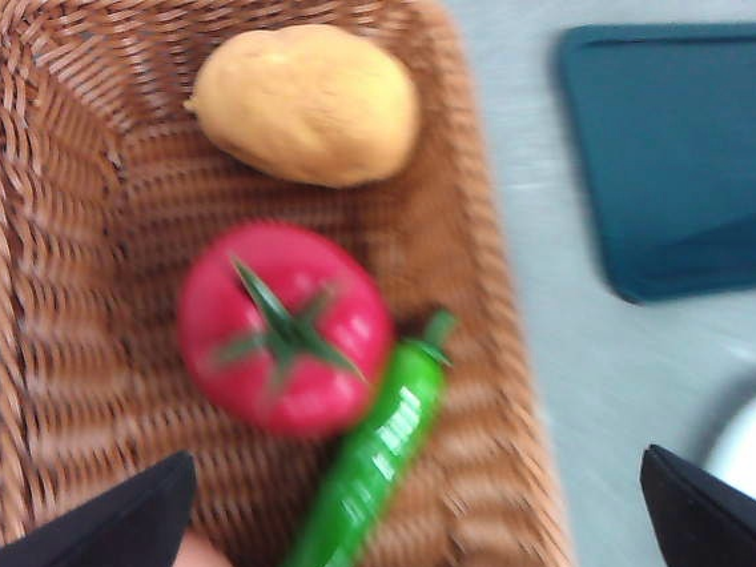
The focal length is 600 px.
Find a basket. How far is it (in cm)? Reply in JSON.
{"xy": [79, 254], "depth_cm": 25.1}
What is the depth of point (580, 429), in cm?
30.8
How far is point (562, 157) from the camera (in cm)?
33.9
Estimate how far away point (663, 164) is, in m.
0.345
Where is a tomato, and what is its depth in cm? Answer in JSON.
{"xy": [285, 329], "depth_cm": 21.5}
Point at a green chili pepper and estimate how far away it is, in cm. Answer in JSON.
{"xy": [365, 486], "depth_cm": 24.5}
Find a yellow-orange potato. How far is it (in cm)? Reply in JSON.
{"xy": [308, 101], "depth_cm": 24.3}
